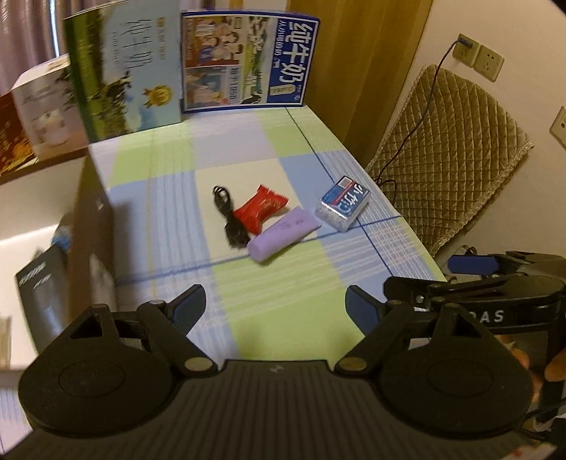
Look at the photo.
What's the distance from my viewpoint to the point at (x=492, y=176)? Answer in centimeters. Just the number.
53.2
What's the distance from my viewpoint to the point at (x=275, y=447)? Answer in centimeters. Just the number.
3.6
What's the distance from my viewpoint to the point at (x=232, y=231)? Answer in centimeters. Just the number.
33.2
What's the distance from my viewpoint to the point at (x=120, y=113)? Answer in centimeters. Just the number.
40.9
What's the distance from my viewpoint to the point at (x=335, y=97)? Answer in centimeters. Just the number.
74.3
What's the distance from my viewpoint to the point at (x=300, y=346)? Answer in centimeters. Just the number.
26.8
